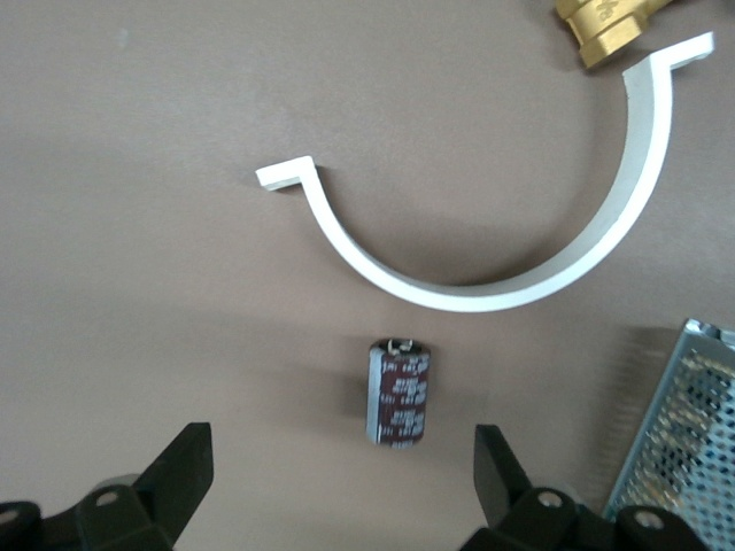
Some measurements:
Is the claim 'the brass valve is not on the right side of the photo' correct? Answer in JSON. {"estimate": "no"}
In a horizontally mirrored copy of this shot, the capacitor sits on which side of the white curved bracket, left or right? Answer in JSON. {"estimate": "right"}
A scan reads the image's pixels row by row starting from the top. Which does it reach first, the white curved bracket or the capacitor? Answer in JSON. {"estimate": "the white curved bracket"}
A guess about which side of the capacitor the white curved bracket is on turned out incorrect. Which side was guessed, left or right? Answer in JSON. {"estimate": "left"}
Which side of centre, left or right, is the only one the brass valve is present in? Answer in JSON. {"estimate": "right"}
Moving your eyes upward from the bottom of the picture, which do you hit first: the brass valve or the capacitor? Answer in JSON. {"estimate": "the capacitor"}
